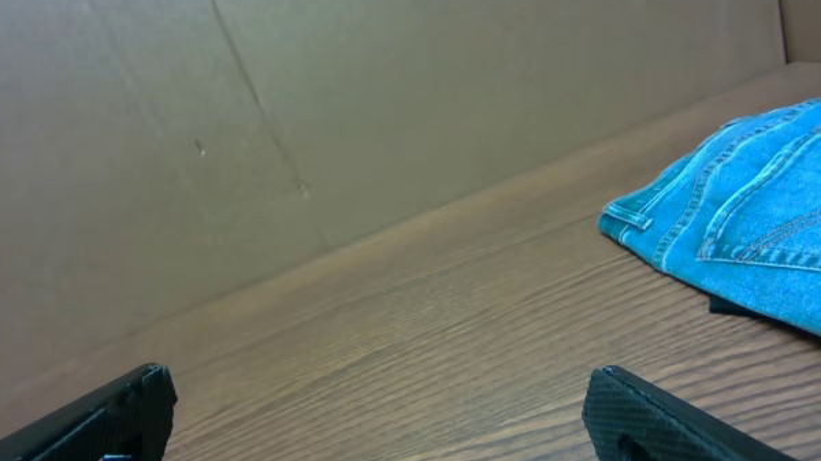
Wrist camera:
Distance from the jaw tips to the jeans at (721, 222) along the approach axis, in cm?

About 22.4 cm, forward only.

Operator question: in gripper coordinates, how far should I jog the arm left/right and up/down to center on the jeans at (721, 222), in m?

You'd move 0.249 m right and 0.059 m down.

